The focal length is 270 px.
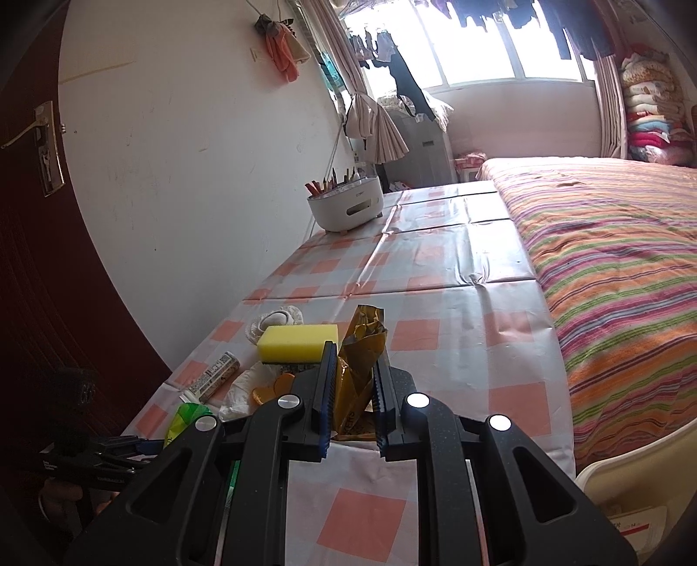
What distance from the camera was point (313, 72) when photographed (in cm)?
119.0

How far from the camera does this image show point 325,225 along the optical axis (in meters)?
0.74

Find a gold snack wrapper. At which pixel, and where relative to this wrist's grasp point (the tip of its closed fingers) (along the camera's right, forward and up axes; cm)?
(359, 357), offset (0.3, -2.4, 0.7)

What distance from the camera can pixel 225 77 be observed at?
0.69 metres

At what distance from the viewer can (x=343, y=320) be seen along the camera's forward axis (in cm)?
38.2

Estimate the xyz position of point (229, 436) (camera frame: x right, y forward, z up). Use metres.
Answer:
(-0.036, 0.066, -0.046)

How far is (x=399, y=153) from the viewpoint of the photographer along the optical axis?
1.62 meters

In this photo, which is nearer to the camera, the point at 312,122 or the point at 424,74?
the point at 312,122

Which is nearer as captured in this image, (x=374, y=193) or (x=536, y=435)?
(x=536, y=435)

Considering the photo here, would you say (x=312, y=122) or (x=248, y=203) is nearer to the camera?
(x=248, y=203)

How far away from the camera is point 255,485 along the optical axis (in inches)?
1.74

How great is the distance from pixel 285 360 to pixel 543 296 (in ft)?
1.10

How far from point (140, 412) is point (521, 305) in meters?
0.58

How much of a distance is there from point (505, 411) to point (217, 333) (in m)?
0.47

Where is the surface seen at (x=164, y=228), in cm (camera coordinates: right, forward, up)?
(-48.6, 57.0, 14.8)

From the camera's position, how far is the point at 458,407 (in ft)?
0.68

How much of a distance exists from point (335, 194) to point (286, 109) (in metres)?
0.71

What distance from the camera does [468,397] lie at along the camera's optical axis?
0.698 feet
